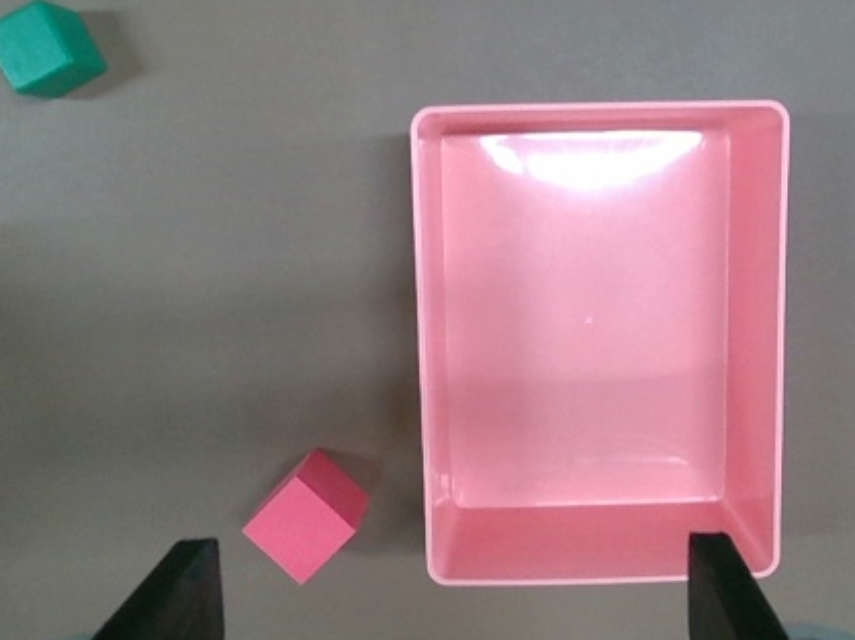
Input: To bring the green cube seen at (41,43) to the pink tray seen at (600,242), should the robot move it toward the left or the right side of the image?
Output: right
Input: Check this for me: is the green cube seen at (41,43) narrower than 30 mm?
Output: No
Input: When the green cube seen at (41,43) is moved to the pink tray seen at (600,242), is the motion up or down in the image?
Output: down
